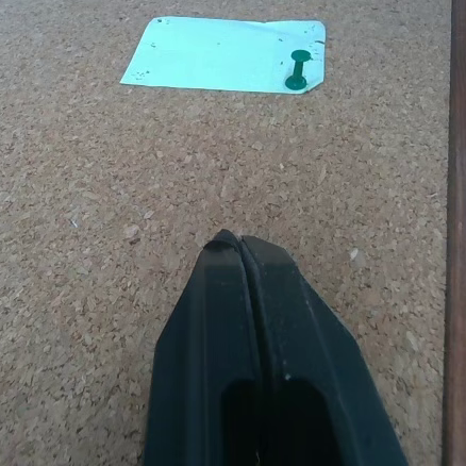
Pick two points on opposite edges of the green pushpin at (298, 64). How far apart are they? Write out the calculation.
Real size ≈ 1.4 cm
Endpoints: (295, 89), (301, 50)
Size in the image = √((301 − 295)² + (89 − 50)²) = 39 px
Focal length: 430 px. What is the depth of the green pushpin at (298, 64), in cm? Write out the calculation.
Distance from the camera = focal length × real size ÷ size in the image = 430 × 1.4 ÷ 39 = 15.4 cm
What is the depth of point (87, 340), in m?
0.099
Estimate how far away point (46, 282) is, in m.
0.110
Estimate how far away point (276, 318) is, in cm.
6.8
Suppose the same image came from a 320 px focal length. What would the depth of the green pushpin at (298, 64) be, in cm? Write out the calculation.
Distance from the camera = focal length × real size ÷ size in the image = 320 × 1.4 ÷ 39 = 11.5 cm
